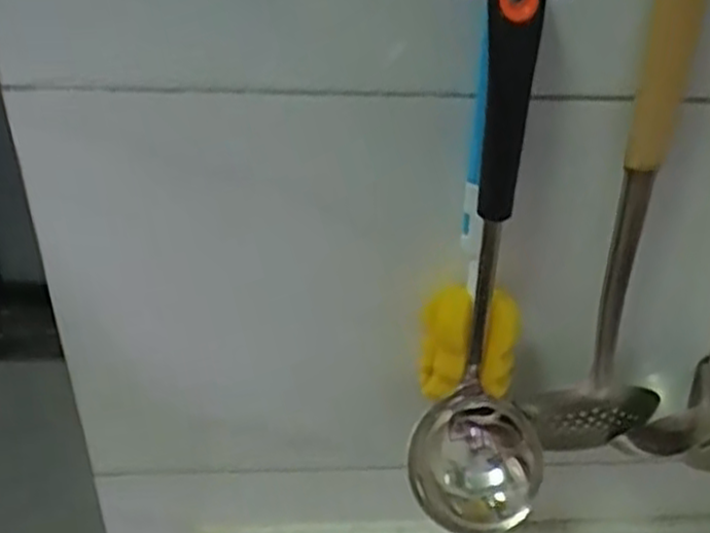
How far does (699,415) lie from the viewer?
0.491 metres

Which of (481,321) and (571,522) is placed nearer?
(481,321)

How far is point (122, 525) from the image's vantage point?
0.618 m

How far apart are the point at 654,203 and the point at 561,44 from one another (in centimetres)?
11.1

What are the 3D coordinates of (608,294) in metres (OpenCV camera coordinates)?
(0.150, 0.017, 0.465)

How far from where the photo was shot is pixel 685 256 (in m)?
0.497

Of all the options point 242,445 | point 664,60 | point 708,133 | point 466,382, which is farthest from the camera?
point 242,445

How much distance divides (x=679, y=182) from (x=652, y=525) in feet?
1.100

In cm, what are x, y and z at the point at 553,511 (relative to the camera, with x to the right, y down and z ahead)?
(15.8, 19.6, 63.4)

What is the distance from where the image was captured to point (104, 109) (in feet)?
1.454

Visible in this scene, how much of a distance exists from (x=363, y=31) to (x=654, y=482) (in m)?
0.440

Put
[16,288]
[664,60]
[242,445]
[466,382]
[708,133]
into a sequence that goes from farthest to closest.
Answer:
1. [16,288]
2. [242,445]
3. [466,382]
4. [708,133]
5. [664,60]

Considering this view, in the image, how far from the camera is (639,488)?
0.634 metres

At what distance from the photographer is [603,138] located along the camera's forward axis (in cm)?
45.7

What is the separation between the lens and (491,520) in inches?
18.82

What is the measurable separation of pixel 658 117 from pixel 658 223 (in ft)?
0.237

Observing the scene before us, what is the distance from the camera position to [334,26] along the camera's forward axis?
0.354 m

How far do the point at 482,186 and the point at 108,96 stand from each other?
0.202 metres

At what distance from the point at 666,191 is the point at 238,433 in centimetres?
35.2

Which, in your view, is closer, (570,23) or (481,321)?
(570,23)

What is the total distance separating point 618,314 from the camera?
1.558 ft

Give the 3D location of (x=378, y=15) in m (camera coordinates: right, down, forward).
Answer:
(0.012, -0.124, 0.393)

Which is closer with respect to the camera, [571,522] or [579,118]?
[579,118]
